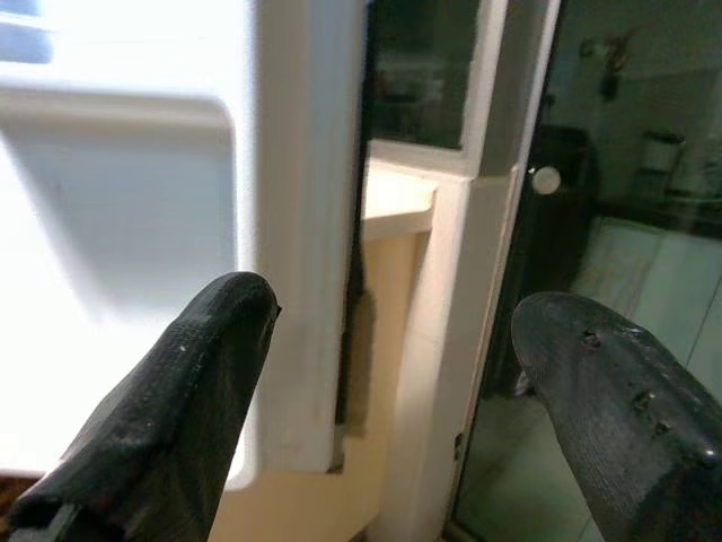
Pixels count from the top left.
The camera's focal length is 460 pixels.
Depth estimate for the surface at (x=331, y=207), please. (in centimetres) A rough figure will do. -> 27 centimetres
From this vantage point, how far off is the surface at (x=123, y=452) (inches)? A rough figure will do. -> 2 inches
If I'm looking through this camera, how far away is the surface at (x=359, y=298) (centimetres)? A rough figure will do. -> 32 centimetres
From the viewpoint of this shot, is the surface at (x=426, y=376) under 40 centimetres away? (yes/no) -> No
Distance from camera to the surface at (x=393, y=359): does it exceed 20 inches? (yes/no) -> Yes
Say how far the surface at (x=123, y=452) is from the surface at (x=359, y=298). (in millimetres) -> 272 millimetres
